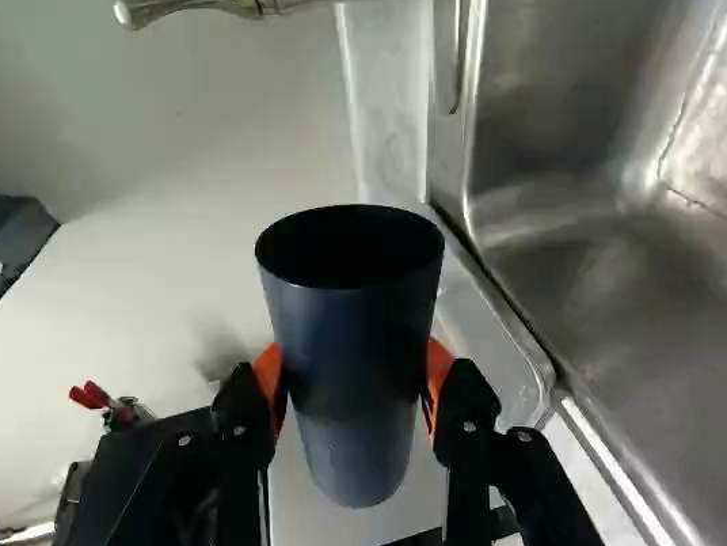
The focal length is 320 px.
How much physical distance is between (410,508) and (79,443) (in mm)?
895

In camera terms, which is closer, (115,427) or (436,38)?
(436,38)

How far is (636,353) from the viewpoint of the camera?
273 millimetres

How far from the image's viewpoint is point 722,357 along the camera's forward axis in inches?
9.90

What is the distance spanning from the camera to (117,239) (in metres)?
0.473

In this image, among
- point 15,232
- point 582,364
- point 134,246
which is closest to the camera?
point 582,364

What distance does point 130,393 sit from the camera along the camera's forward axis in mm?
701

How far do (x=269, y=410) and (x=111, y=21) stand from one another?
437 mm

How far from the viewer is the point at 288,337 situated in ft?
0.367

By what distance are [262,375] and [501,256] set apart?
31.3 cm

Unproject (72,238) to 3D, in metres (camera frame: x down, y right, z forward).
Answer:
(-0.050, -0.425, 0.456)

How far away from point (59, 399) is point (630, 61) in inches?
42.83

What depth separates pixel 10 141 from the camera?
36.6 centimetres

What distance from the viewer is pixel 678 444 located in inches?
8.64

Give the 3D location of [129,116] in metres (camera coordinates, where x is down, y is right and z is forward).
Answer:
(-0.188, -0.281, 0.384)

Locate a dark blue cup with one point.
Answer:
(361, 345)

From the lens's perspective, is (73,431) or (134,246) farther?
(73,431)

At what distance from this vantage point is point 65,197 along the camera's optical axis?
1.377 ft
